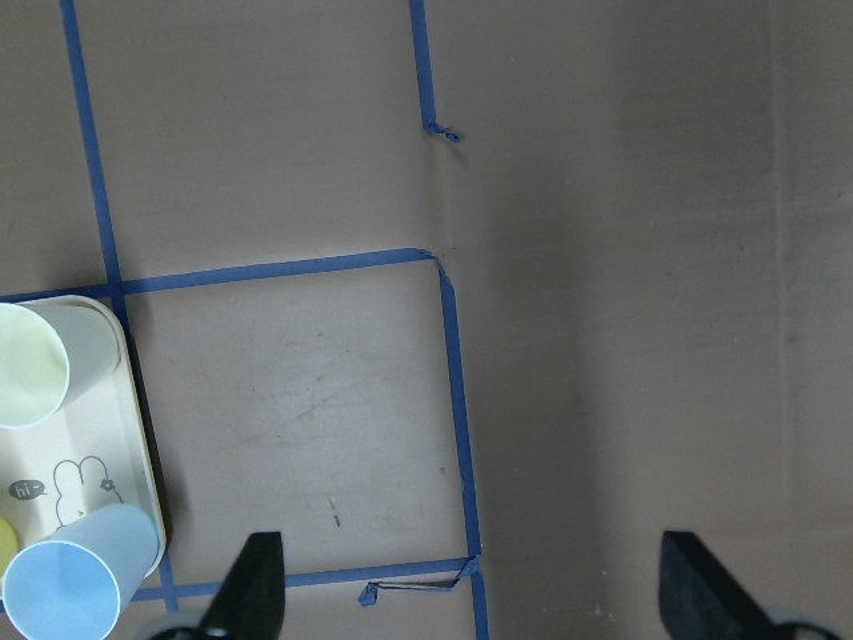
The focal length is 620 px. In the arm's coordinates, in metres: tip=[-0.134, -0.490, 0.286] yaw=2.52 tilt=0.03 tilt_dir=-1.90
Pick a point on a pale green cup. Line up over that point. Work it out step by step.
Pale green cup: pixel (27, 362)
Spot straight below the gripper: (453, 365)
Error right in the image: about -0.313 m
Error up in the image: about 0.011 m
Image right, in the arm's axes = (cos(yaw), sin(yaw)) = (cos(2.52), sin(2.52)) = (-0.813, 0.582)
Image up, in the arm's axes = (-sin(yaw), cos(yaw)) = (-0.582, -0.813)
Move = error right * image right + error up * image up = -0.313 * (-0.813, 0.582) + 0.011 * (-0.582, -0.813) = (0.248, -0.191) m
New position = tip + move = (-0.134, -0.490) + (0.248, -0.191) = (0.114, -0.681) m
Length of the move = sqrt(0.248^2 + (-0.191)^2) = 0.313 m
Lined up already (within 0.02 m)? 0.313 >= 0.02, so no
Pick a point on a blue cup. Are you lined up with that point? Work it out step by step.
Blue cup: pixel (73, 587)
Spot straight below the gripper: (453, 365)
Error right in the image: about -0.274 m
Error up in the image: about -0.148 m
Image right, in the arm's axes = (cos(yaw), sin(yaw)) = (cos(2.52), sin(2.52)) = (-0.813, 0.582)
Image up, in the arm's axes = (-sin(yaw), cos(yaw)) = (-0.582, -0.813)
Move = error right * image right + error up * image up = -0.274 * (-0.813, 0.582) + (-0.148) * (-0.582, -0.813) = (0.309, -0.039) m
New position = tip + move = (-0.134, -0.490) + (0.309, -0.039) = (0.175, -0.529) m
Length of the move = sqrt(0.309^2 + (-0.039)^2) = 0.311 m
Lined up (within 0.02 m)? 0.311 >= 0.02, so no
